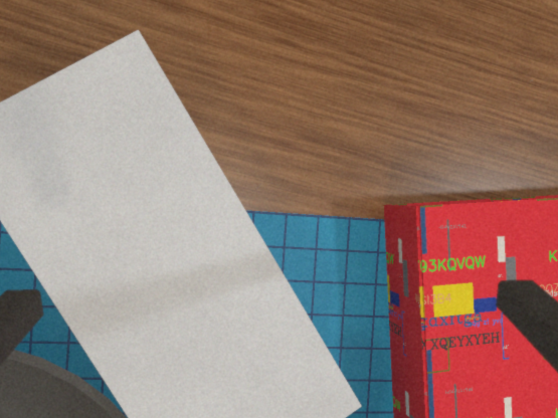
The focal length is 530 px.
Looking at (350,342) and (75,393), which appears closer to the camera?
(75,393)

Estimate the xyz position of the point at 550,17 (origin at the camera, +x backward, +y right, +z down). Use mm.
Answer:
(-230, 118, -83)

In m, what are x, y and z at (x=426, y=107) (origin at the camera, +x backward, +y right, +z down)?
(-0.219, 0.061, -0.042)

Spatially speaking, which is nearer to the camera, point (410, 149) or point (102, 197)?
point (102, 197)

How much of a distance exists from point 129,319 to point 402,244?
103mm

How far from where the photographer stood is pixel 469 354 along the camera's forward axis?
19.1 centimetres

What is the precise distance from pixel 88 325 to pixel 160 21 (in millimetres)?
114

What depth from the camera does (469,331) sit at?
7.53 inches

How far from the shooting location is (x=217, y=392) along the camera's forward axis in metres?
0.160

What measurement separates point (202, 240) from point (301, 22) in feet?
0.335

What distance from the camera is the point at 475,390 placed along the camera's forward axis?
0.631 feet

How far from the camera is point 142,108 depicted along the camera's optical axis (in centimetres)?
15.3

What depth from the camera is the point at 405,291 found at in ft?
0.655

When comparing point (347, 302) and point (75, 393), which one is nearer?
point (75, 393)

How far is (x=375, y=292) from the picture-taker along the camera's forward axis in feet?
0.707

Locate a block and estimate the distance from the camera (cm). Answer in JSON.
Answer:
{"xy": [152, 255], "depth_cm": 15.5}

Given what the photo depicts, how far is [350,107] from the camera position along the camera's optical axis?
213mm

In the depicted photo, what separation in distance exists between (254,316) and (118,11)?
0.402 ft
